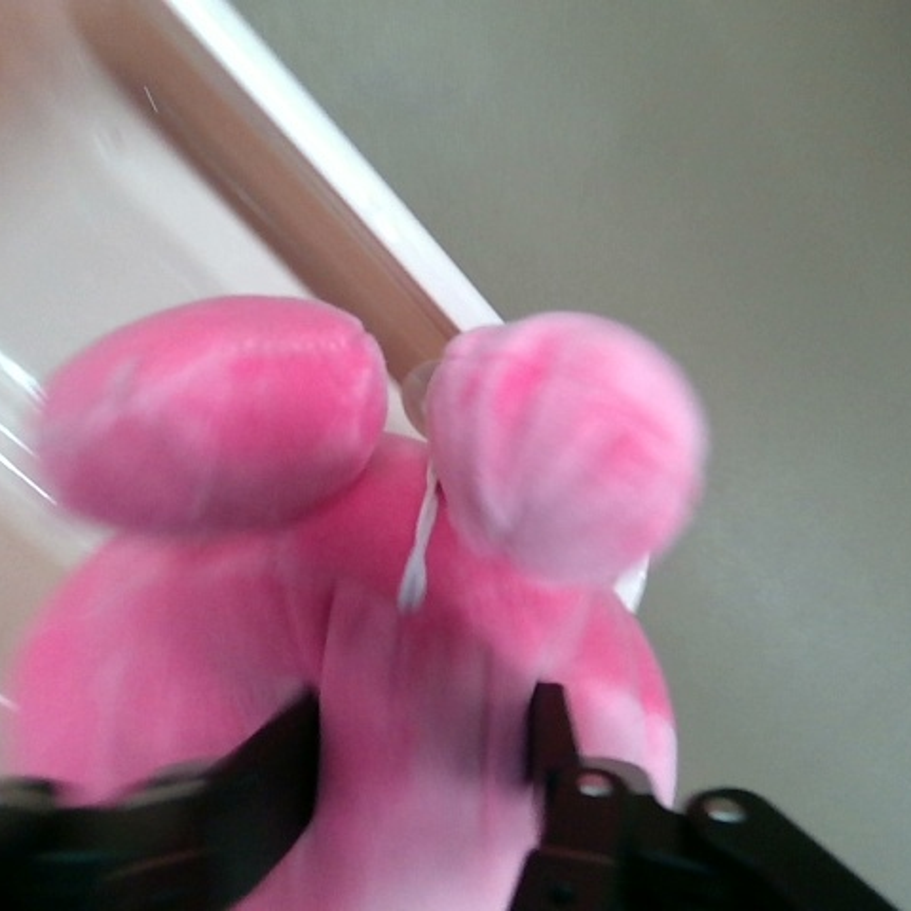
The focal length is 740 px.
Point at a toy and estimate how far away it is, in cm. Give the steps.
Pixel: (255, 407)
Opposite edges: (69, 579), (641, 632)
Span in pixels = sqrt((641 - 69)^2 + (632 - 579)^2) = 574 px
Actual span: about 14.8 cm
Depth = focal length * actual span / span in pixels = 740 * 14.8 / 574 = 19.1 cm
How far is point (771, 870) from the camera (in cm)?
9.5
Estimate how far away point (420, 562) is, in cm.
17.4
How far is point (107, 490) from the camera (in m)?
0.175
